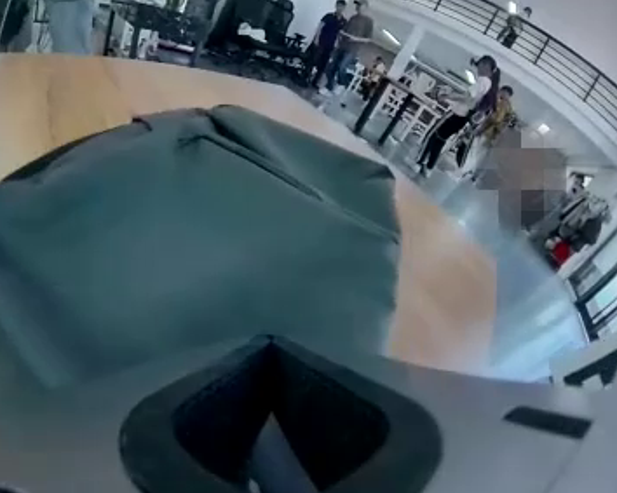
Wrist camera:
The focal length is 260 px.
what depth is pixel (495,284) at
about 23.4 inches

Between pixel (135,20) and pixel (103,86), what's closest to the camera?
pixel (103,86)

Guess how far pixel (51,67) is from the lens.
about 12.2 inches

